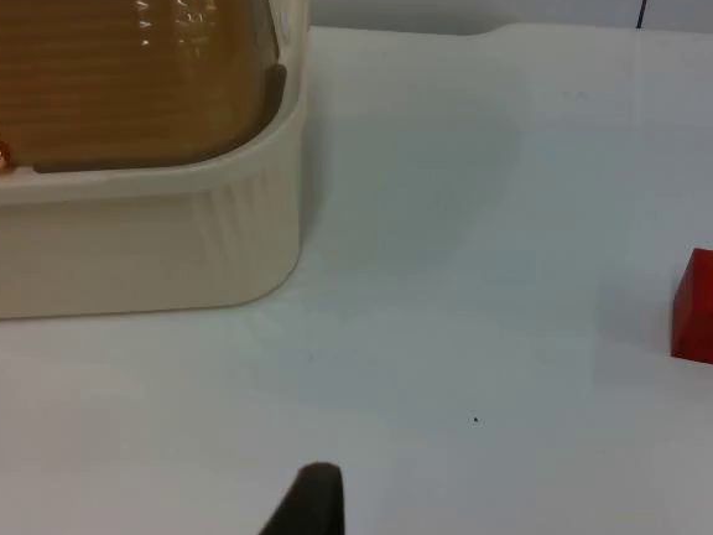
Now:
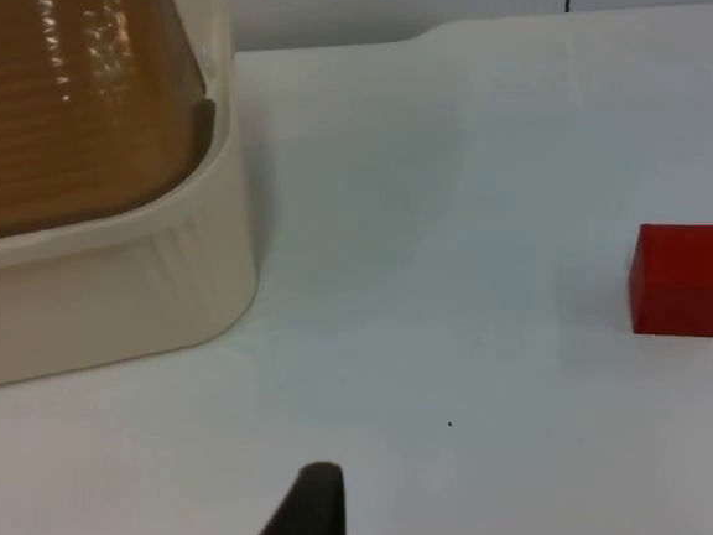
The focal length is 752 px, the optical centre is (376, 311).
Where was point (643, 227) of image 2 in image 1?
[695, 251]
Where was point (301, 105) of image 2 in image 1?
[363, 86]
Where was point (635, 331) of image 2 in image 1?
[673, 354]
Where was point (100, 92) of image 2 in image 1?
[180, 41]
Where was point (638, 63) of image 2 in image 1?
[706, 89]
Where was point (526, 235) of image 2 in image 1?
[573, 245]
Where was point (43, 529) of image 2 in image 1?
[62, 465]
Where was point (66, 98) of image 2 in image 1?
[145, 43]
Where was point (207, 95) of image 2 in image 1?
[280, 61]
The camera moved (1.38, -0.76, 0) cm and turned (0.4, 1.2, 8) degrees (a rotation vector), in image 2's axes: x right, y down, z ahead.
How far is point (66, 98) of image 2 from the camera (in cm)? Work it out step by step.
Same point in image 1: (145, 43)
Lens distortion: small
With the camera's turn undone = (145, 43) rotated by (-0.4, -1.2, -8) degrees = (93, 83)
Disparity in x = 93 - 66 = 27 px
Pixels from centre = 93 - 376 = -283 px
Depth = (focal length * move right - pixels from centre * move ahead) / disparity = (752 * 1.38 - (-283) * 0) / 27 = (1037.76 - 0) / 27 = 1037.76 / 27 = 38.4 cm
